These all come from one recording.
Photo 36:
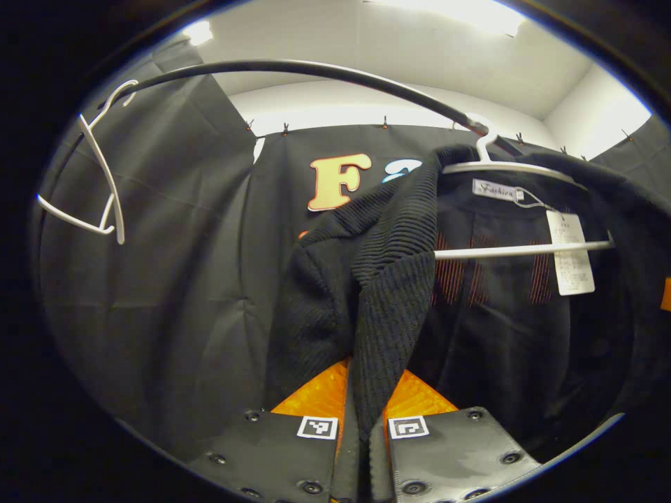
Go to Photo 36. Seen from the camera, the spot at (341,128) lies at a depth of 107.0cm.
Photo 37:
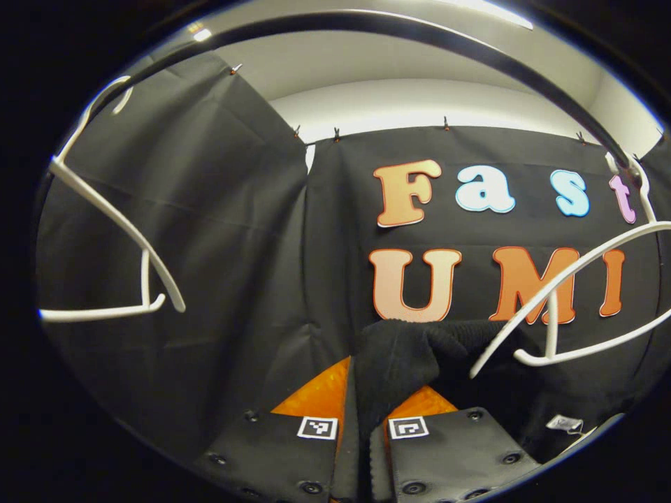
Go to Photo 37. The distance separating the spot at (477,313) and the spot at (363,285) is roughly 43.0cm.
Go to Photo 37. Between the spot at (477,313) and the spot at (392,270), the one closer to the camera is the spot at (477,313).
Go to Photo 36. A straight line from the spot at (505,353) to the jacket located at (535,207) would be 15.5cm long.
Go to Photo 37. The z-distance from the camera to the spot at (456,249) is 66.6cm.
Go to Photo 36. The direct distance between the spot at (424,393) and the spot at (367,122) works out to 146.8cm.
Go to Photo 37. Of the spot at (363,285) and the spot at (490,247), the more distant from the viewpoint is the spot at (363,285).
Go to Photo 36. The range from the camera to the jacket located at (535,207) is 14.2cm.
